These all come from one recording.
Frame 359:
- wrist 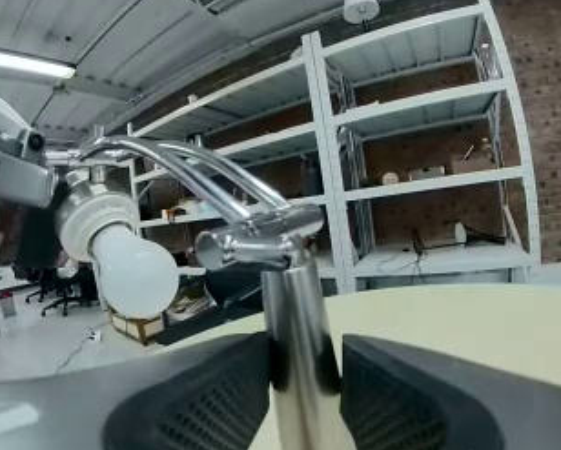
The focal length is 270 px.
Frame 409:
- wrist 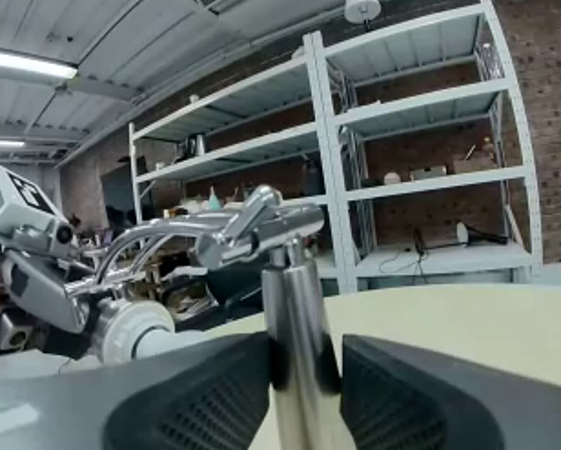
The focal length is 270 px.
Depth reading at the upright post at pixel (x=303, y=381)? 10 cm
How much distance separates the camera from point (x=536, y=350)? 28 cm
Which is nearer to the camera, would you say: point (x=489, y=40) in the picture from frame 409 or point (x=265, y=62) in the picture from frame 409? Point (x=489, y=40) in the picture from frame 409
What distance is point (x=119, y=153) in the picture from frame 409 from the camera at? 371 cm
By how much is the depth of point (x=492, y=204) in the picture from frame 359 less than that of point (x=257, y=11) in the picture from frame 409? 29 cm
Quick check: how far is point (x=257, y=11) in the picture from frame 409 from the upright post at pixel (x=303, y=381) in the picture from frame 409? 241 cm
